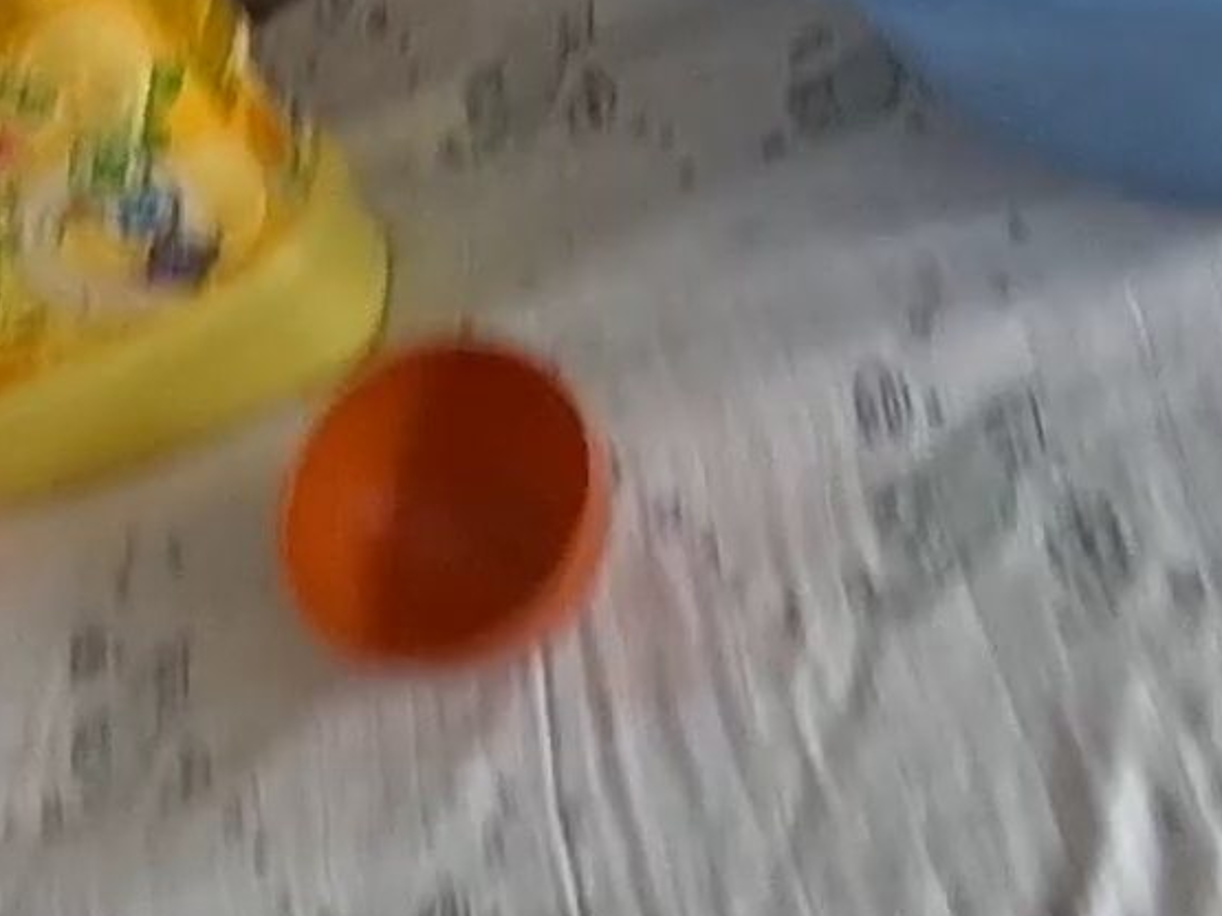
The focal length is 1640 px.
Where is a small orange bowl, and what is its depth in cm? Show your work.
Pixel: (450, 503)
Opposite edges: (444, 342), (444, 666)
Size in the image = 666 - 342 = 324 px
Actual size ≈ 6.3 cm
Depth = focal length · actual size / size in the image = 1640 · 6.3 / 324 = 31.9 cm
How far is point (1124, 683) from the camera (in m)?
0.269
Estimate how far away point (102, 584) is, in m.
0.375
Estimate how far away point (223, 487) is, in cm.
37.7
